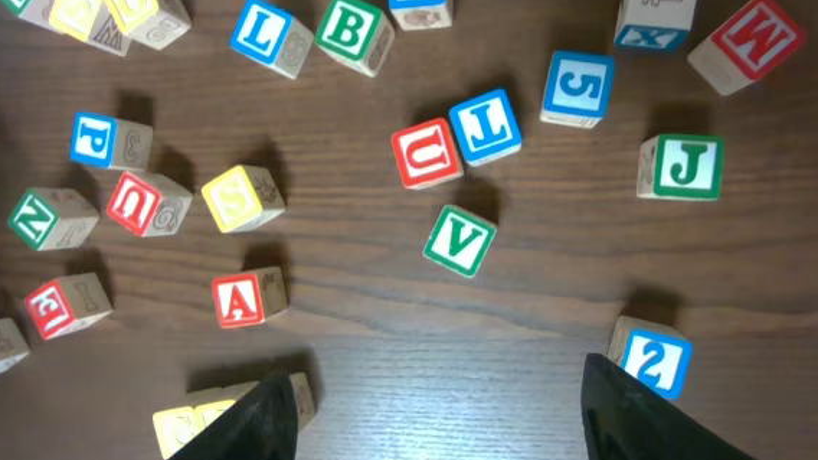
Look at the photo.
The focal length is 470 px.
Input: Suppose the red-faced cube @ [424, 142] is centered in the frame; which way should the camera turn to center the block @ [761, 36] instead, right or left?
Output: right
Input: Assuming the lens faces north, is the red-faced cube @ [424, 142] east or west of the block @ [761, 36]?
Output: west
